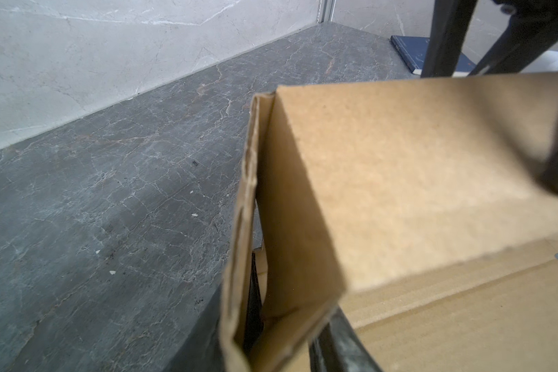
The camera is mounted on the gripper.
Compute the depth of the box @ [412, 219] in camera coordinates.
[A] 2.4cm [B] 10.2cm [C] 1.2cm [D] 4.9cm
-> D
To center the gripper's aim on the box @ [412, 219], which vertical direction in the camera picture?
[A] down [B] up
-> B
Tell me if the box @ [412, 219] is further right than the fingers.
[A] Yes [B] No
-> A
